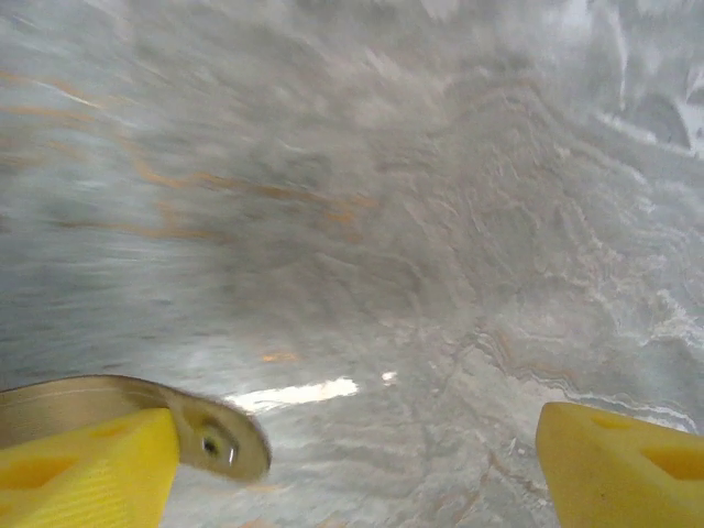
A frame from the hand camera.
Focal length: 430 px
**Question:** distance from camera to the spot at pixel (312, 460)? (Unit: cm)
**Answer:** It's 14.5cm away.

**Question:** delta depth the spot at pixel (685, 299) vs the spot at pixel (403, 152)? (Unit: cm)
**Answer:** 2.7cm.

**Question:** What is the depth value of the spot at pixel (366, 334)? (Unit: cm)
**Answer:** I'd estimate 14.0cm.

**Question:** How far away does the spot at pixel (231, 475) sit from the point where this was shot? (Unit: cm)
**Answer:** Approximately 14.1cm.

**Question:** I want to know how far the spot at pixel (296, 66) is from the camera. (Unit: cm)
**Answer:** 12.2cm from the camera.

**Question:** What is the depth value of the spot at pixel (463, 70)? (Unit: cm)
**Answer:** Roughly 13.0cm from the viewpoint.

